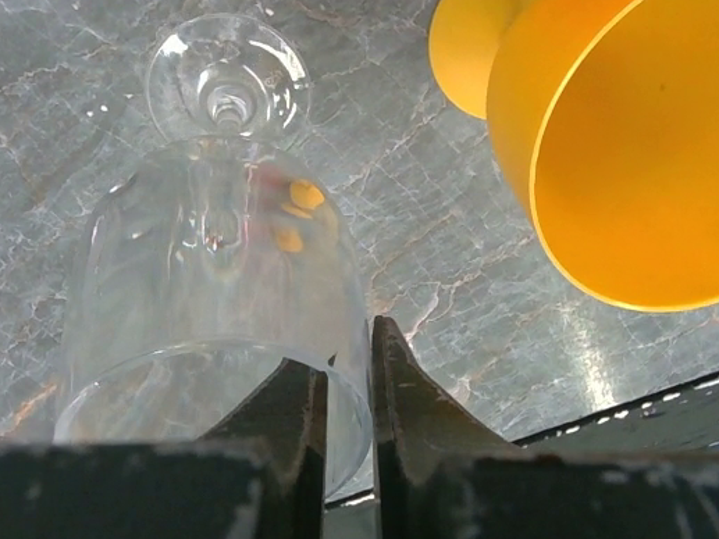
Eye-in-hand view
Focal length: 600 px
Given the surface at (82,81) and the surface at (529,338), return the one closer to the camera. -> the surface at (82,81)
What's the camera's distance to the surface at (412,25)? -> 0.268 m
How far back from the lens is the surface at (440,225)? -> 0.319 m
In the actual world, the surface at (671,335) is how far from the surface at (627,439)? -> 0.084 m
